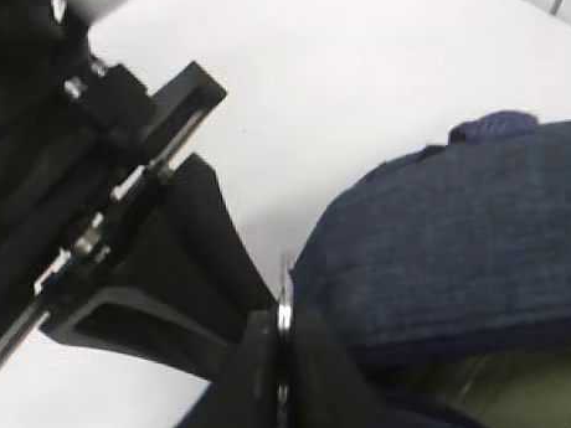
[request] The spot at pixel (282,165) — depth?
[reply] 43.0 cm
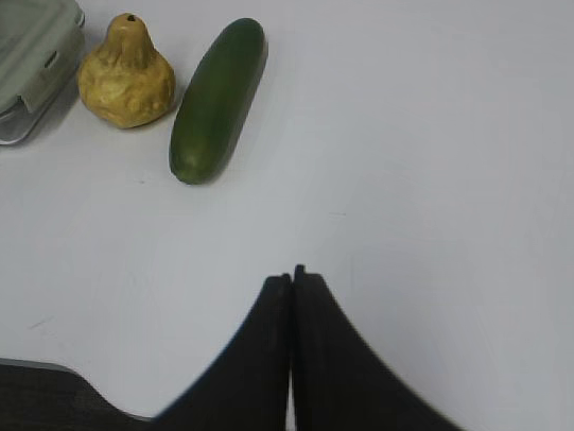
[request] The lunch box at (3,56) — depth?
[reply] 40.1 cm
